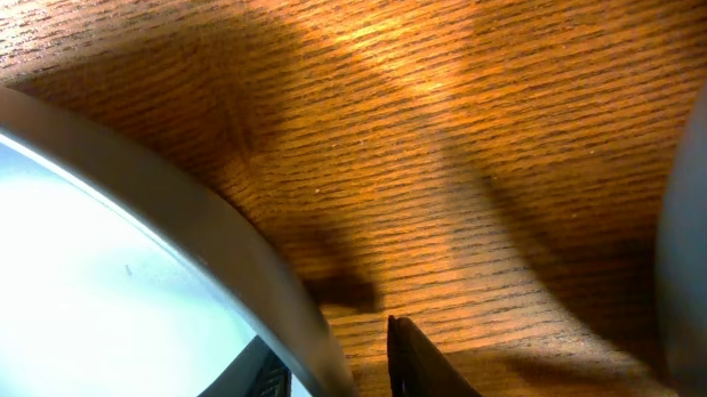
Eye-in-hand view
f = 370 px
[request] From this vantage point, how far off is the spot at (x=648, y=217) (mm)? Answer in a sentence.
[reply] Seen from the camera, the spot at (x=648, y=217) lies at a depth of 91 mm.
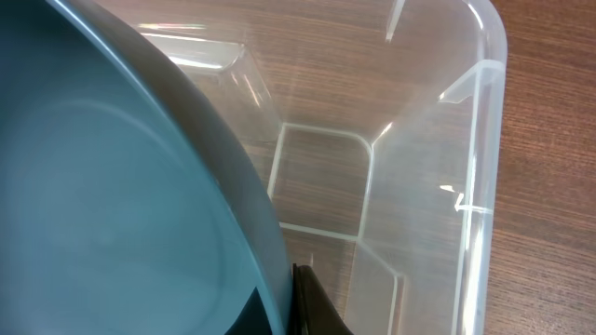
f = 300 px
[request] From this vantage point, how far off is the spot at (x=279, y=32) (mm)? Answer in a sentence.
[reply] Seen from the camera, the spot at (x=279, y=32) lies at a depth of 250 mm.
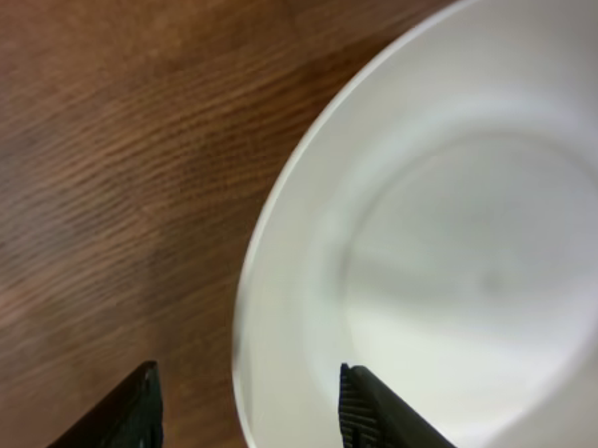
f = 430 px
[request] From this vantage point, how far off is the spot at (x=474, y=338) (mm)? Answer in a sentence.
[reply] Seen from the camera, the spot at (x=474, y=338) lies at a depth of 182 mm.
